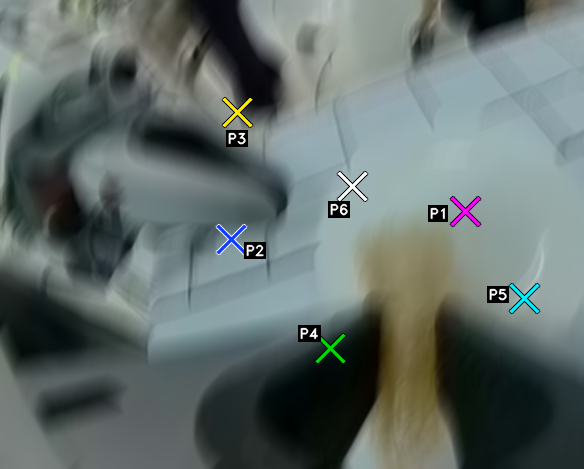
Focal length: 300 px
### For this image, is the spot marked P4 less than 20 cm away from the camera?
Yes.

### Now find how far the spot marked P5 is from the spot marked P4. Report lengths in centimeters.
11.2 cm.

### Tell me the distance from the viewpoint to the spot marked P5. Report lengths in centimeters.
11.9 cm.

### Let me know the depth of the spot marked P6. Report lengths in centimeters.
19.0 cm.

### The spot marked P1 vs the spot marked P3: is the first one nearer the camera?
Yes.

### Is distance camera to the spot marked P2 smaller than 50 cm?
Yes.

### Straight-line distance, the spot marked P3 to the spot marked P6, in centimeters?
163.9 cm.

